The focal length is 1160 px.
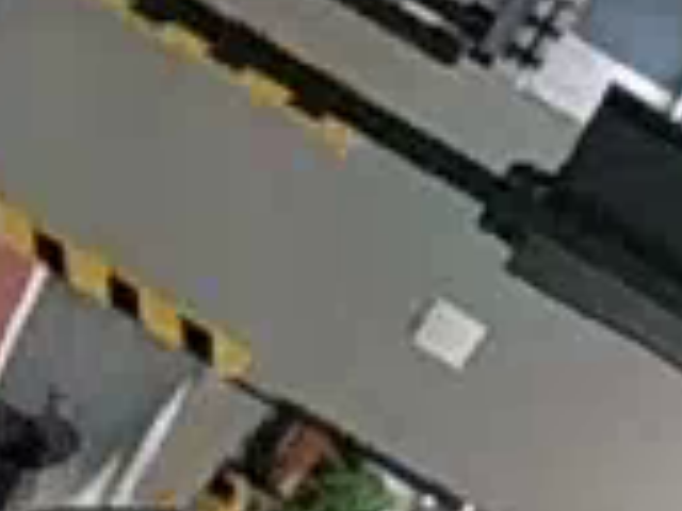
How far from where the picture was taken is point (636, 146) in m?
1.634

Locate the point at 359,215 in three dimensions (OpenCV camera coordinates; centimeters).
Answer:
(4.8, -8.5, 249.9)

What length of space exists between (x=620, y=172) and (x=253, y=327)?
1.196 metres

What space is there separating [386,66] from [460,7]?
277 millimetres

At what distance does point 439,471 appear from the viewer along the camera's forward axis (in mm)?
2629

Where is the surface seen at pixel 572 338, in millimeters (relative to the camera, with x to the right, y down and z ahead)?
(496, 180, 2457)

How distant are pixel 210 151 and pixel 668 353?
3.772 feet

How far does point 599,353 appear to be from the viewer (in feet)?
8.042

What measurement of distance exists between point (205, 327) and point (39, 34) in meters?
0.703

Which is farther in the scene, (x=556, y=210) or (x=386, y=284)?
(x=386, y=284)

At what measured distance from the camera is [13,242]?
9.031ft

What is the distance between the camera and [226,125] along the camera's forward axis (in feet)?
8.255

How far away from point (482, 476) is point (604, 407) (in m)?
0.324

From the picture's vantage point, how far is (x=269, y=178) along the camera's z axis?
2527 mm

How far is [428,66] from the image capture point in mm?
2820

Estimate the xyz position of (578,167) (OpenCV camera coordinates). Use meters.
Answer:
(0.340, -0.126, 1.638)

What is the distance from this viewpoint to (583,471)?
2540 millimetres

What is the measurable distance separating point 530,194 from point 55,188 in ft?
4.470

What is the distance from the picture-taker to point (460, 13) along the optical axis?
247.2 centimetres
